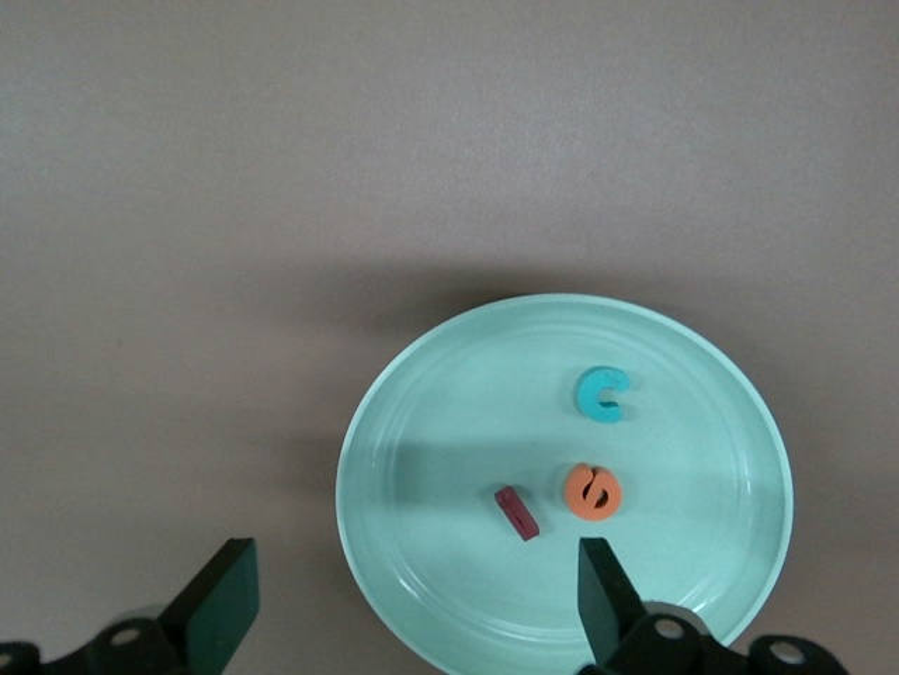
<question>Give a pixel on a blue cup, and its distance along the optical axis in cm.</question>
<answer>I can't tell, because I don't see any blue cup.</answer>
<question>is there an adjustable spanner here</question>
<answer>no</answer>
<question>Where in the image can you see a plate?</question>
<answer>(422, 422)</answer>
